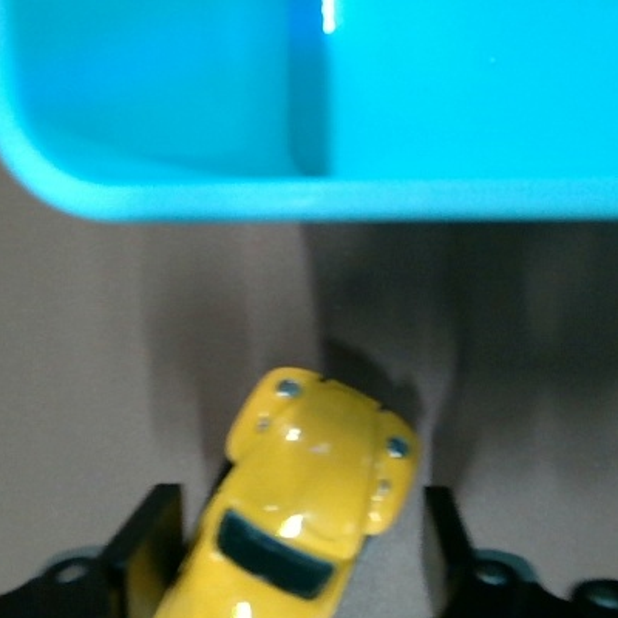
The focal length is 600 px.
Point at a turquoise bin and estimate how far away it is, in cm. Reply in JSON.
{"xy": [173, 70], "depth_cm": 10.7}
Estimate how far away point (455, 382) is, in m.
0.164
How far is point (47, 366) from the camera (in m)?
0.180
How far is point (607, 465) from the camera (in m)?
0.161
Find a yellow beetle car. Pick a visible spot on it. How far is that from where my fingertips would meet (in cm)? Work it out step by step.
Where the fingertips would meet: at (307, 513), depth ~ 16.4 cm
Yellow beetle car: at (320, 478), depth ~ 13.9 cm
Forward = object depth - fingertip depth = 13.9 - 16.4 = -2.5 cm
Right of the fingertips ~ 0.5 cm
Down from the fingertips ~ -1.7 cm
Total distance = sqrt(forward**2 + right**2 + down**2) = sqrt((-2.5)**2 + 0.5**2 + (-1.7)**2) = 3.1 cm
